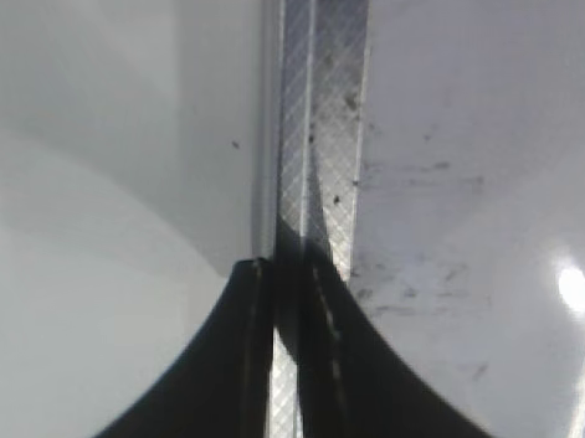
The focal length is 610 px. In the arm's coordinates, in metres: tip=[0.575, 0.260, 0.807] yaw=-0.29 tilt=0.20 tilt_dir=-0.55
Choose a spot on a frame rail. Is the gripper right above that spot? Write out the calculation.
Frame rail: at (329, 53)
Going straight down, the gripper lands at: (266, 246)
Offset right in the image ~ 0.013 m
Offset up in the image ~ 0.045 m
Image right, in the arm's axes = (cos(yaw), sin(yaw)) = (cos(-0.29), sin(-0.29)) = (0.958, -0.286)
Image up, in the arm's axes = (-sin(yaw), cos(yaw)) = (0.286, 0.958)
Move = offset right * image right + offset up * image up = 0.013 * (0.958, -0.286) + 0.045 * (0.286, 0.958) = (0.025, 0.039) m
Goal = tip + move = (0.575, 0.260) + (0.025, 0.039) = (0.600, 0.299) m
Distance to move = sqrt(0.025**2 + 0.039**2) = 0.046 m
Lined up (within 0.02 m)? 0.046 >= 0.02, so no
